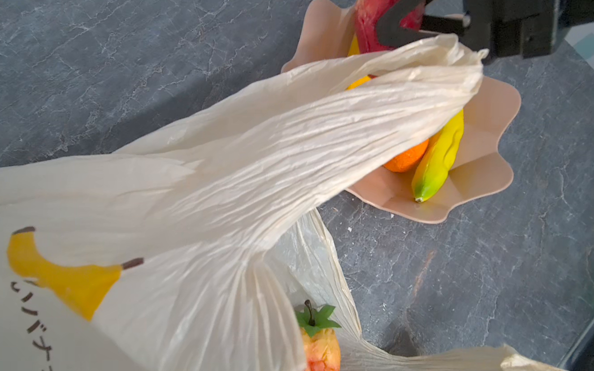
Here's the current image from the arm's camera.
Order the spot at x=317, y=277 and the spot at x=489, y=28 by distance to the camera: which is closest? The spot at x=489, y=28, I think.
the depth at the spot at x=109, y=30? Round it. Somewhere near 0.33 m.
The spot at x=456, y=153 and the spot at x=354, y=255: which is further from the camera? The spot at x=456, y=153 lies farther out.
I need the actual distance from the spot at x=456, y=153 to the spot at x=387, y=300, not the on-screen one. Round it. It comes to 0.18 m.
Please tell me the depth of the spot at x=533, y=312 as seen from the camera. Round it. Looks like 0.35 m.
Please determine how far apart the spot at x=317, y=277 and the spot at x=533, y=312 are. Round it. Just about 0.25 m.
